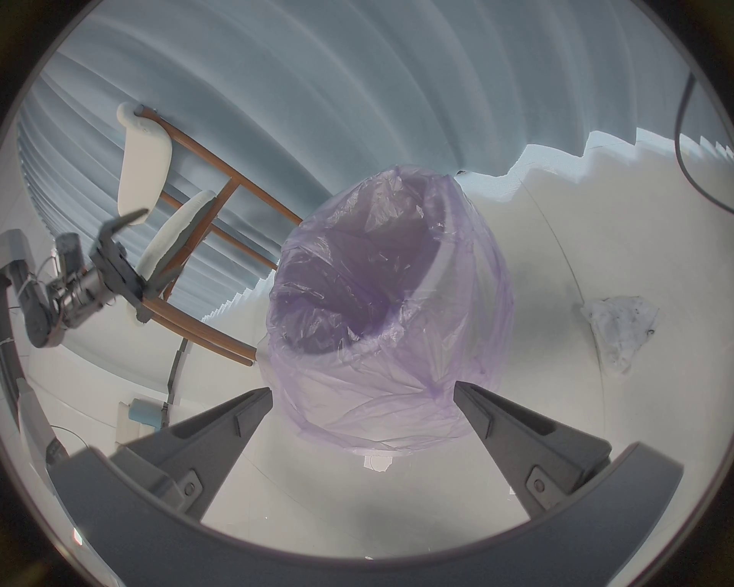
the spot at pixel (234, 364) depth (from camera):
76 centimetres
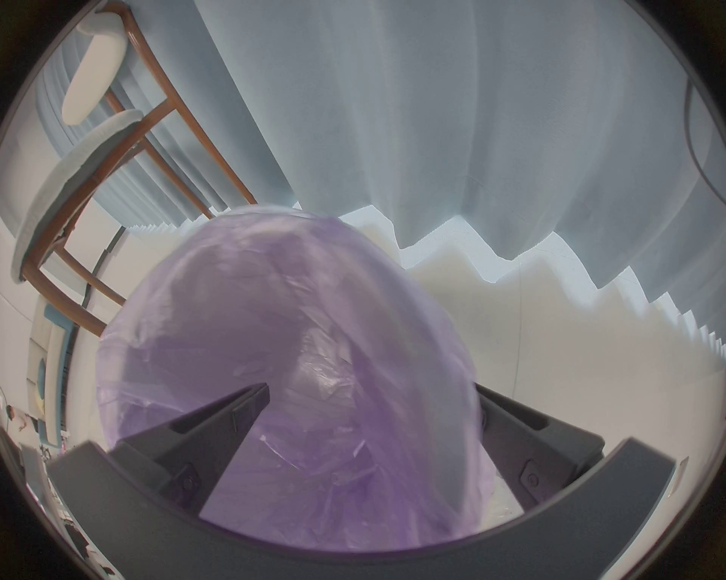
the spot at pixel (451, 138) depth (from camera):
20 centimetres
